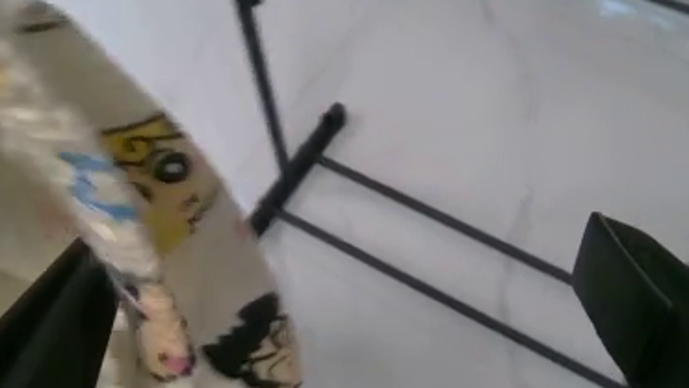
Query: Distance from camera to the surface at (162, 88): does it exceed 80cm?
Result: yes
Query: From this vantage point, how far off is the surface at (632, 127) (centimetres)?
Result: 124
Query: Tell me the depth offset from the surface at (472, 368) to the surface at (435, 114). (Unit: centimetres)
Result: 27
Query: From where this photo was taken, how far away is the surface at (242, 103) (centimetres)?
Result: 132
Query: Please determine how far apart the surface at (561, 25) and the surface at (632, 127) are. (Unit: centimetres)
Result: 29
